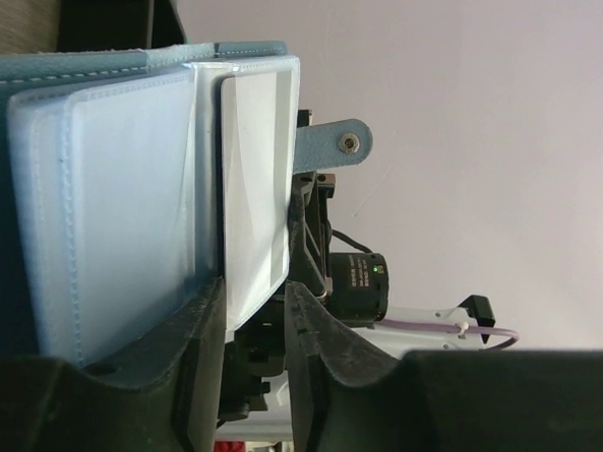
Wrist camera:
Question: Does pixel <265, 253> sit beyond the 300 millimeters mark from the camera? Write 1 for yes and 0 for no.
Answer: 0

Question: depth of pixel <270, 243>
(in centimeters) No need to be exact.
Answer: Roughly 17 centimeters.

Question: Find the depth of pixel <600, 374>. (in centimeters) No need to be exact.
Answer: About 4 centimeters.

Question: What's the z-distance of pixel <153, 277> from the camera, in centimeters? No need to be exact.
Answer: 11 centimeters from the camera.

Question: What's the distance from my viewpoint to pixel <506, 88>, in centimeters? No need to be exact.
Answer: 79 centimeters, roughly.

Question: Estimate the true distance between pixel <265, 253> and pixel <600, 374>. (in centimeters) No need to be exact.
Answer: About 14 centimeters.

